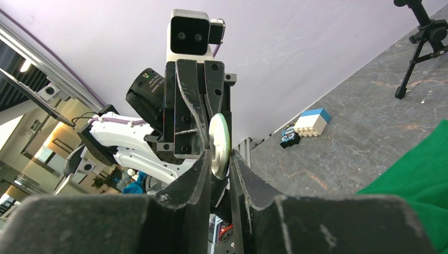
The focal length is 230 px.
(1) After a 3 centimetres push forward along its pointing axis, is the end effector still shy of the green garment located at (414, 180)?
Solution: yes
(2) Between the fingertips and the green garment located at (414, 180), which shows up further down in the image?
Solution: the green garment located at (414, 180)
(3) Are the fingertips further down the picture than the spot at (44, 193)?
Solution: no
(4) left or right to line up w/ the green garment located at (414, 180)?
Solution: right
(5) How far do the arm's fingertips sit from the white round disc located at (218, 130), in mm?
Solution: ~17 millimetres
